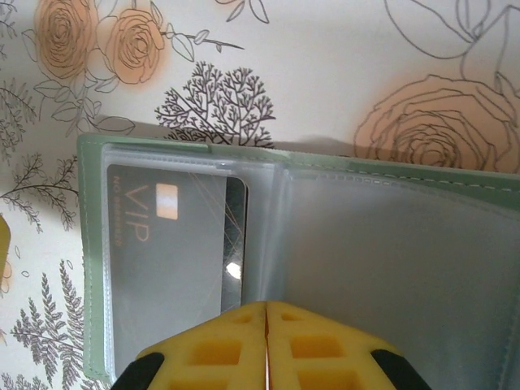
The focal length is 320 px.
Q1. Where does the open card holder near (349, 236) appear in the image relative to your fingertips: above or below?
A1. above

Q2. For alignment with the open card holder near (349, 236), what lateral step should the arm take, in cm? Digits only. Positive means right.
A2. +2.3

